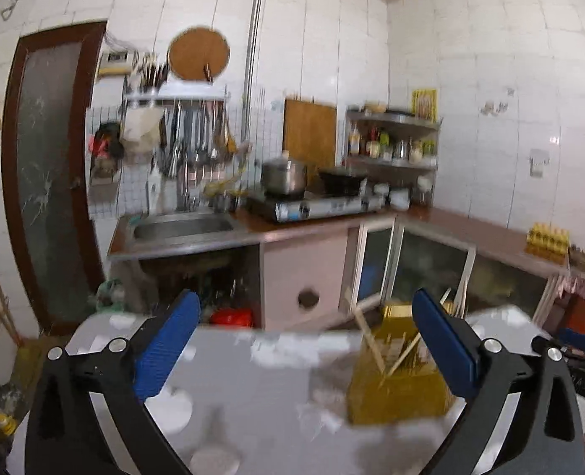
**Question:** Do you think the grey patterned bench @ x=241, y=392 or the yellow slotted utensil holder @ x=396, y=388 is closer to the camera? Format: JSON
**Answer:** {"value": "yellow slotted utensil holder"}

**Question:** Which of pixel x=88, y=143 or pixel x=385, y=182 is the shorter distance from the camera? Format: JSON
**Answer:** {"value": "pixel x=88, y=143"}

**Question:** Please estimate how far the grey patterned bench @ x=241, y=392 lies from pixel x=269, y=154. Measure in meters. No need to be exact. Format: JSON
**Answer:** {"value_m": 1.5}

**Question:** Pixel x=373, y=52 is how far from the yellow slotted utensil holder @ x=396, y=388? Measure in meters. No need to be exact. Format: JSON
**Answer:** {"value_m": 2.4}

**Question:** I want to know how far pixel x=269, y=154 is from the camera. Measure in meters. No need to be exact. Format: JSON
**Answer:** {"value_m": 1.6}

